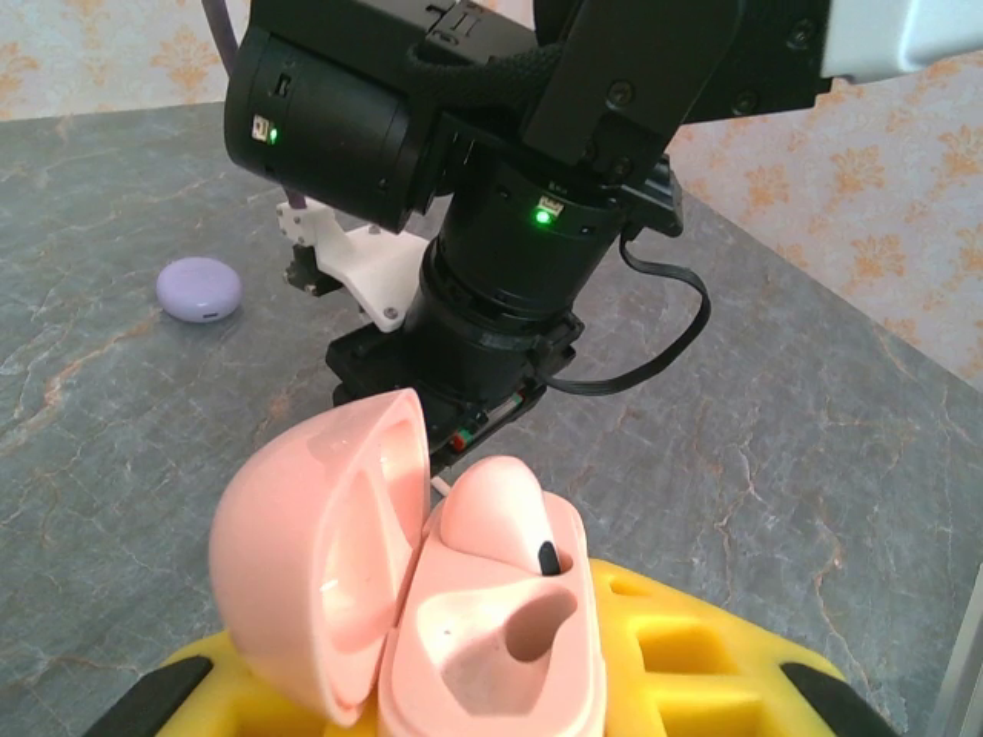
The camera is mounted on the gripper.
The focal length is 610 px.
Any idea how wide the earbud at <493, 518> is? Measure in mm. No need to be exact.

approx. 12 mm

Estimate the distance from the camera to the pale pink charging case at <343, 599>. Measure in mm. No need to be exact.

approx. 57 mm

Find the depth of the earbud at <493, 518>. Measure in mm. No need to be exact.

approx. 68 mm

